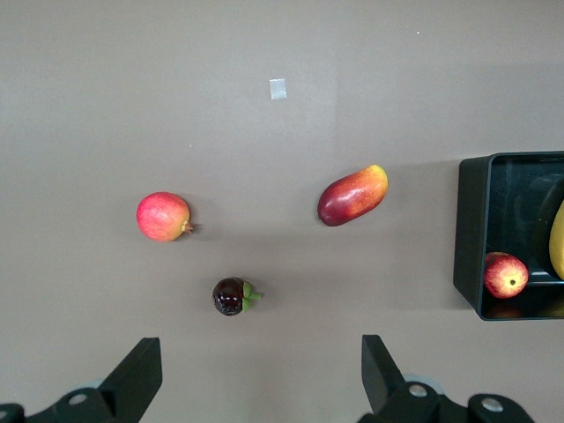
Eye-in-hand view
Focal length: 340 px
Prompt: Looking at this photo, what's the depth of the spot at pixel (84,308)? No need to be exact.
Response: 597 mm

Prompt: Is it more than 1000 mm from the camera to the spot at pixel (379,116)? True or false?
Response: false

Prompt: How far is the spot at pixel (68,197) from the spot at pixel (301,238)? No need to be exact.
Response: 394 mm

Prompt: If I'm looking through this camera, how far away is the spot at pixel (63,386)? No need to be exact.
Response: 623 mm

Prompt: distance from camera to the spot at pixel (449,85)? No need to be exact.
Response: 525 mm

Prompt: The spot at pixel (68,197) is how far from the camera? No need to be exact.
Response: 563 mm

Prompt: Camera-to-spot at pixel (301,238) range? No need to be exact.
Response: 568 mm

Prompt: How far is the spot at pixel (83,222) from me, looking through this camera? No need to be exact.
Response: 570 mm

